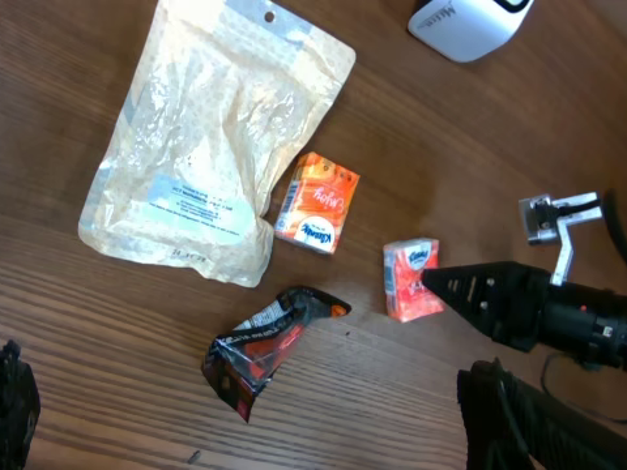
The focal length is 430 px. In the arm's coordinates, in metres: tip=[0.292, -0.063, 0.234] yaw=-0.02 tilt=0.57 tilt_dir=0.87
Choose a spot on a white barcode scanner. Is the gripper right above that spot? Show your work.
White barcode scanner: at (465, 26)
Going straight down, the gripper lands at: (131, 270)
Offset right in the image ≈ 0.292 m
Offset up in the image ≈ 0.221 m
Image right, in the arm's axes = (cos(yaw), sin(yaw)) = (cos(-0.02), sin(-0.02)) = (1.000, -0.020)
Image up, in the arm's axes = (-sin(yaw), cos(yaw)) = (0.020, 1.000)
Move = offset right × image right + offset up × image up = 0.292 × (1.000, -0.020) + 0.221 × (0.020, 1.000) = (0.296, 0.215) m
Goal = tip + move = (0.292, -0.063) + (0.296, 0.215) = (0.588, 0.152) m
Distance to move = √(0.296² + 0.215²) = 0.366 m
Lined up (within 0.02 m)? 0.366 ≥ 0.02, so no
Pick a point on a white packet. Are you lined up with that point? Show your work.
White packet: at (242, 71)
Going straight down, the gripper lands at: (131, 270)
Offset right in the image ≈ 0.079 m
Offset up in the image ≈ 0.154 m
Image right, in the arm's axes = (cos(yaw), sin(yaw)) = (cos(-0.02), sin(-0.02)) = (1.000, -0.020)
Image up, in the arm's axes = (-sin(yaw), cos(yaw)) = (0.020, 1.000)
Move = offset right × image right + offset up × image up = 0.079 × (1.000, -0.020) + 0.154 × (0.020, 1.000) = (0.082, 0.152) m
Goal = tip + move = (0.292, -0.063) + (0.082, 0.152) = (0.374, 0.089) m
Distance to move = √(0.082² + 0.152²) = 0.173 m
Lined up (within 0.02 m)? 0.173 ≥ 0.02, so no
